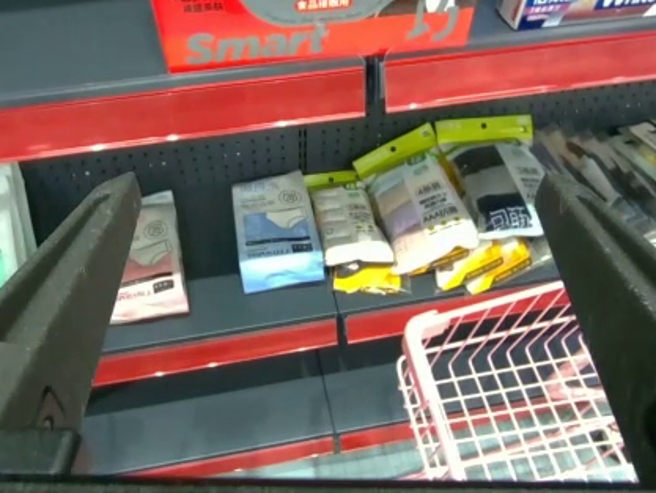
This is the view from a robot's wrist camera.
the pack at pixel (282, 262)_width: 11.1 centimeters
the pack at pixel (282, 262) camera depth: 72.4 centimeters
